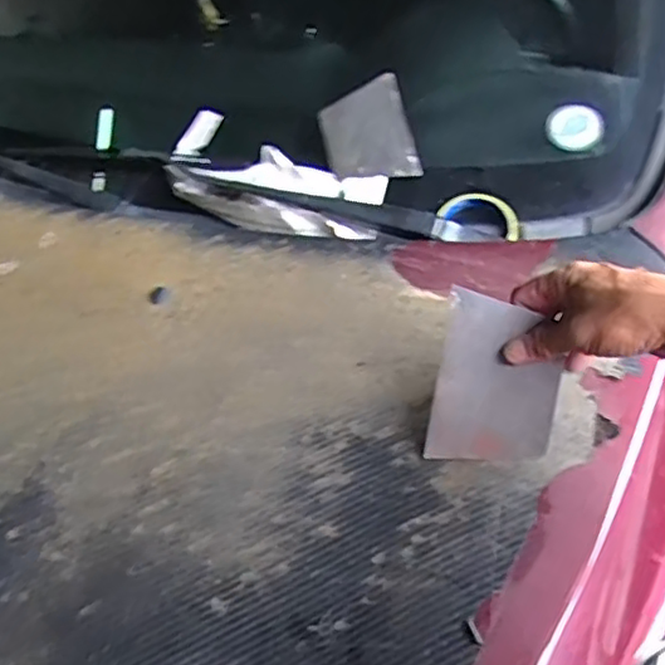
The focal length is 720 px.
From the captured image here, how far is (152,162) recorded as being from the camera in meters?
0.929

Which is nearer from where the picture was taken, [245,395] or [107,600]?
[107,600]

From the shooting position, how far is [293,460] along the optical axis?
2.049ft

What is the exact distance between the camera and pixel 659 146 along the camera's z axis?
819mm

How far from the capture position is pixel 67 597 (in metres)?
0.580

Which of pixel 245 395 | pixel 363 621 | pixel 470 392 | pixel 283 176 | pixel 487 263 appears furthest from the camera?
pixel 283 176

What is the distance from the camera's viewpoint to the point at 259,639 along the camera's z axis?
546 mm

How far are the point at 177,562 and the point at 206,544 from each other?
2.7 cm

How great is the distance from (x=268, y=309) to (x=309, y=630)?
31.6 cm

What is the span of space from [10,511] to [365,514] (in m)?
0.307

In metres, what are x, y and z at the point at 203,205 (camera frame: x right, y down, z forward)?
(-0.158, -0.155, 0.880)

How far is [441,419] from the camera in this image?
0.600 meters

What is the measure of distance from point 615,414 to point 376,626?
268 millimetres

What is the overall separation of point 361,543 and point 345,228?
363mm

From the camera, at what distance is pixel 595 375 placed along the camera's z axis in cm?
63.0

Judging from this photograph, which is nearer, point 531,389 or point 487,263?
point 531,389

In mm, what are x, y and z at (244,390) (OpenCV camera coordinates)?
(-82, 54, 672)

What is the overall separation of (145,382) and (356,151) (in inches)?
15.32

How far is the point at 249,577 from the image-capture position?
57.1 cm

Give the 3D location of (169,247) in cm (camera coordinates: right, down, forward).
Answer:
(-18.3, -9.6, 80.9)

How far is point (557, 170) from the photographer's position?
82.6 cm

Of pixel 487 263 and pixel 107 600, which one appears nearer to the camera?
pixel 107 600

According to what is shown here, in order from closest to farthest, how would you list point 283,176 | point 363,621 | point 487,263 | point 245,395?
point 363,621, point 245,395, point 487,263, point 283,176
